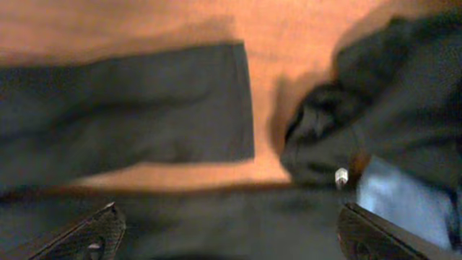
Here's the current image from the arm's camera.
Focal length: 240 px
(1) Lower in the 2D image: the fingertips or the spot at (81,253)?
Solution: the spot at (81,253)
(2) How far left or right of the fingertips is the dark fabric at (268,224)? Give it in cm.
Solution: right: 4.8 centimetres
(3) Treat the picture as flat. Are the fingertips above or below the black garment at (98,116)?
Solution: below
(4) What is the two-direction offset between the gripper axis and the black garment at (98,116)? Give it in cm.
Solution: left: 16.7 centimetres, down: 3.7 centimetres
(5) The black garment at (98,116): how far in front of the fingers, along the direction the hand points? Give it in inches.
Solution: about 8.0 inches
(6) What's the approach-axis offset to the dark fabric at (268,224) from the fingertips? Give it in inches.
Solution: about 5.4 inches
